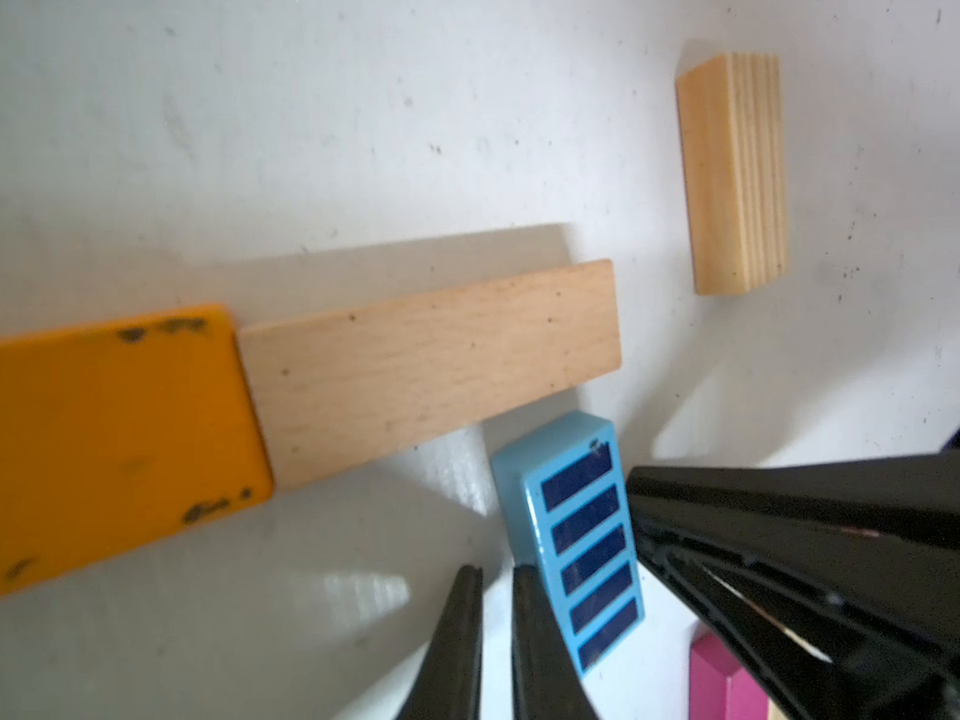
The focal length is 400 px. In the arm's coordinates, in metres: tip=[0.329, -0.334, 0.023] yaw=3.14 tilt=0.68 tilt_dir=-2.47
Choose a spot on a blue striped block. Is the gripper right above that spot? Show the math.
Blue striped block: pixel (559, 478)
Going straight down, the gripper lands at: (493, 577)
Offset right in the image ~ 0.008 m
Offset up in the image ~ 0.026 m
Image right, in the arm's axes = (cos(yaw), sin(yaw)) = (cos(3.14), sin(3.14)) = (-1.000, 0.002)
Image up, in the arm's axes = (-sin(yaw), cos(yaw)) = (-0.002, -1.000)
Move = offset right * image right + offset up * image up = 0.008 * (-1.000, 0.002) + 0.026 * (-0.002, -1.000) = (-0.008, -0.026) m
Goal = tip + move = (0.329, -0.334) + (-0.008, -0.026) = (0.321, -0.360) m
Distance to move = sqrt((-0.008)**2 + (-0.026)**2) = 0.027 m
Lined up (within 0.02 m)? 0.027 >= 0.02, so no
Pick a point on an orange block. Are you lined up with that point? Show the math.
Orange block: pixel (95, 441)
Going straight down, the gripper lands at: (493, 577)
Offset right in the image ~ -0.066 m
Offset up in the image ~ 0.044 m
Image right, in the arm's axes = (cos(yaw), sin(yaw)) = (cos(3.14), sin(3.14)) = (-1.000, 0.002)
Image up, in the arm's axes = (-sin(yaw), cos(yaw)) = (-0.002, -1.000)
Move = offset right * image right + offset up * image up = -0.066 * (-1.000, 0.002) + 0.044 * (-0.002, -1.000) = (0.066, -0.044) m
Goal = tip + move = (0.329, -0.334) + (0.066, -0.044) = (0.395, -0.378) m
Distance to move = sqrt(0.066**2 + (-0.044)**2) = 0.079 m
Lined up (within 0.02 m)? 0.079 >= 0.02, so no
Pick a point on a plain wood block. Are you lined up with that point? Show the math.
Plain wood block: pixel (367, 381)
Going straight down, the gripper lands at: (493, 577)
Offset right in the image ~ -0.032 m
Offset up in the image ~ 0.049 m
Image right, in the arm's axes = (cos(yaw), sin(yaw)) = (cos(3.14), sin(3.14)) = (-1.000, 0.002)
Image up, in the arm's axes = (-sin(yaw), cos(yaw)) = (-0.002, -1.000)
Move = offset right * image right + offset up * image up = -0.032 * (-1.000, 0.002) + 0.049 * (-0.002, -1.000) = (0.032, -0.049) m
Goal = tip + move = (0.329, -0.334) + (0.032, -0.049) = (0.361, -0.383) m
Distance to move = sqrt(0.032**2 + (-0.049)**2) = 0.059 m
Lined up (within 0.02 m)? 0.059 >= 0.02, so no
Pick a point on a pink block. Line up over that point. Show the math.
Pink block: pixel (727, 696)
Going straight down, the gripper lands at: (493, 577)
Offset right in the image ~ 0.084 m
Offset up in the image ~ -0.060 m
Image right, in the arm's axes = (cos(yaw), sin(yaw)) = (cos(3.14), sin(3.14)) = (-1.000, 0.002)
Image up, in the arm's axes = (-sin(yaw), cos(yaw)) = (-0.002, -1.000)
Move = offset right * image right + offset up * image up = 0.084 * (-1.000, 0.002) + (-0.060) * (-0.002, -1.000) = (-0.084, 0.060) m
Goal = tip + move = (0.329, -0.334) + (-0.084, 0.060) = (0.245, -0.274) m
Distance to move = sqrt((-0.084)**2 + 0.060**2) = 0.103 m
Lined up before moving (within 0.02 m)? 0.103 >= 0.02, so no
